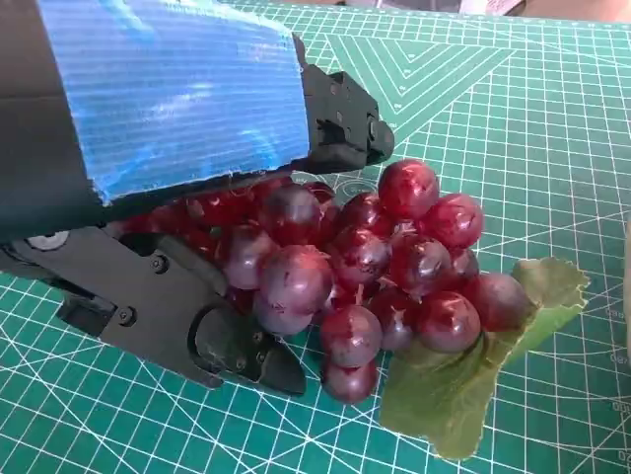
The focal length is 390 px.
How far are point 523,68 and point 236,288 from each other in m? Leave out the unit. 0.242
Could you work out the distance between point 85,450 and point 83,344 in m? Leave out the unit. 0.042
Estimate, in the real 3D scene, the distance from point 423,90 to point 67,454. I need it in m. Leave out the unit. 0.253
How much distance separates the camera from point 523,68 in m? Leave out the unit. 0.247
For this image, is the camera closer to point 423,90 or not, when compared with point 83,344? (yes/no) No.
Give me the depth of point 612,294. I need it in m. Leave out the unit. 0.153
